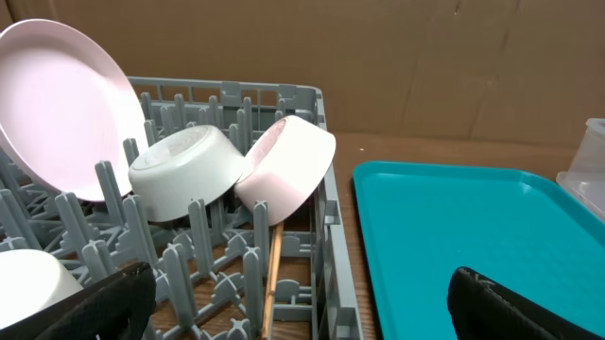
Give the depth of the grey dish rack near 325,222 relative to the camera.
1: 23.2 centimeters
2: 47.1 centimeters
1: 23.2 centimeters
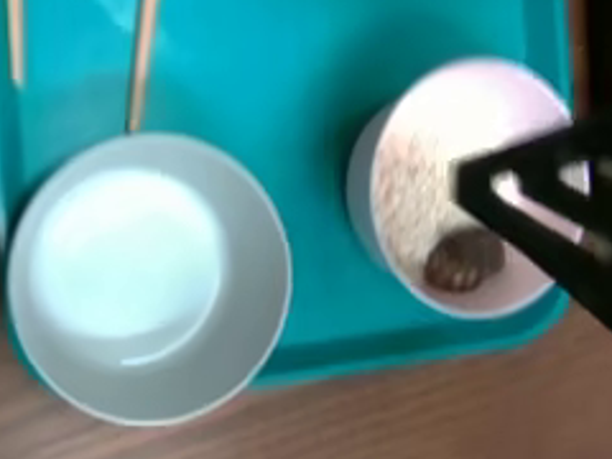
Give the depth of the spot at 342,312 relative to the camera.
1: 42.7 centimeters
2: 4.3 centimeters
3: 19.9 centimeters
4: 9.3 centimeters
1: 42.7 centimeters
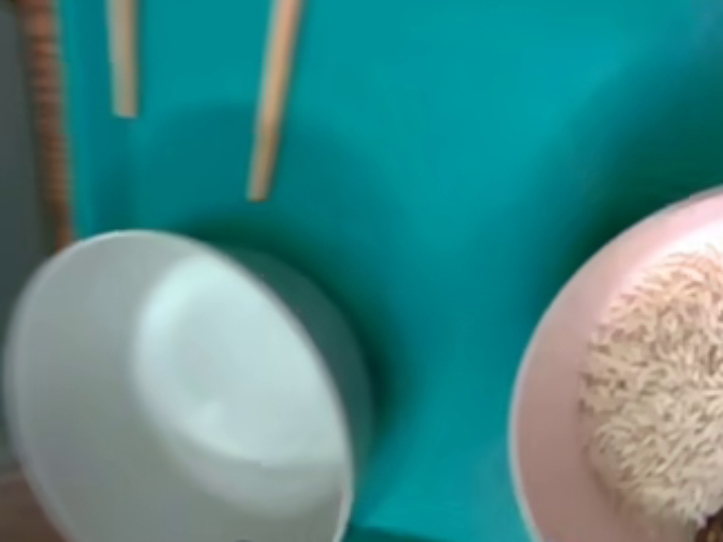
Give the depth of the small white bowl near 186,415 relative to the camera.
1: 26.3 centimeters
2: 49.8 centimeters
1: 26.3 centimeters
